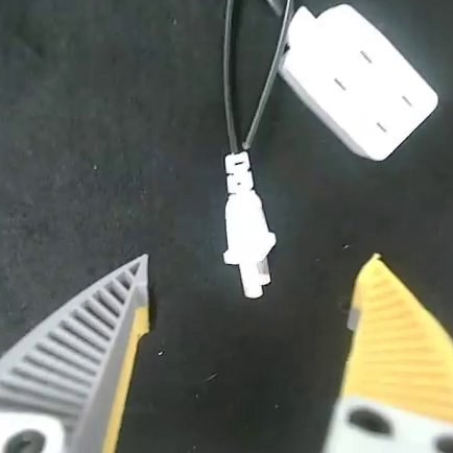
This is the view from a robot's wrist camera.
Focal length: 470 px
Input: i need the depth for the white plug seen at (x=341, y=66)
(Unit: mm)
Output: 158
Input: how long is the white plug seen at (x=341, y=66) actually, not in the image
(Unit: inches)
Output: 2.2
